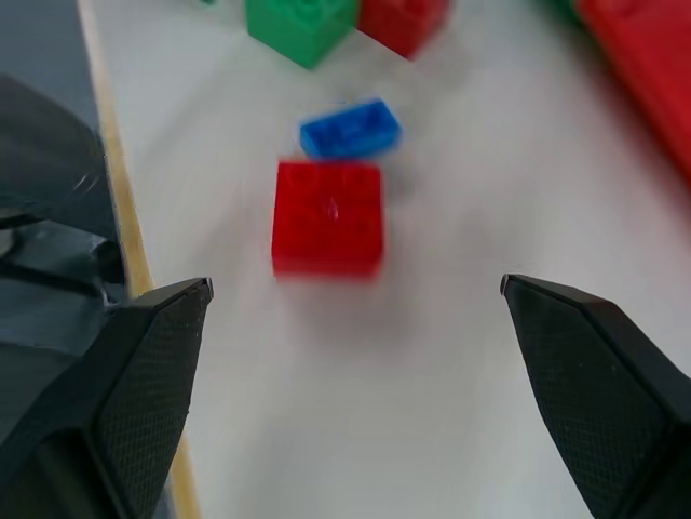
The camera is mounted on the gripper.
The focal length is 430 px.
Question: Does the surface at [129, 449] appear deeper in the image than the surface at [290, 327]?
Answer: No

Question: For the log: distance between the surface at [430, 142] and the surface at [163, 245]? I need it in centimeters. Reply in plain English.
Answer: 10.8 cm or so.

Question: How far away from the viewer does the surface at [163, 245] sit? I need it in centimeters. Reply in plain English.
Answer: Roughly 14.6 cm.

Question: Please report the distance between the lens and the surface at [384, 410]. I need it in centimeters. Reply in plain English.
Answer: It's roughly 13.0 cm from the lens.

